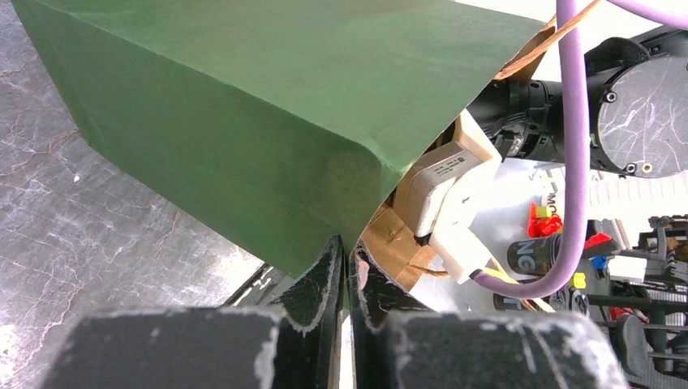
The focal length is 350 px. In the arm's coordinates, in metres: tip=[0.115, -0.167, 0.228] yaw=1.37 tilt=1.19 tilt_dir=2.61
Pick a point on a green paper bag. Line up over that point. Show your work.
Green paper bag: at (268, 105)
Spot straight below the gripper: (299, 243)
Offset right in the image ≈ -0.039 m
Offset up in the image ≈ 0.048 m
Image right, in the arm's axes = (cos(yaw), sin(yaw)) = (cos(1.37), sin(1.37)) = (0.199, 0.980)
Image up, in the arm's axes = (-sin(yaw), cos(yaw)) = (-0.980, 0.199)
Move = offset right × image right + offset up × image up = -0.039 × (0.199, 0.980) + 0.048 × (-0.980, 0.199) = (-0.055, -0.029) m
Target = tip + move = (0.115, -0.167) + (-0.055, -0.029) = (0.060, -0.196) m
Length of the move = √((-0.055)² + (-0.029)²) = 0.062 m
Lined up to begin with (within 0.02 m)? 0.062 ≥ 0.02, so no
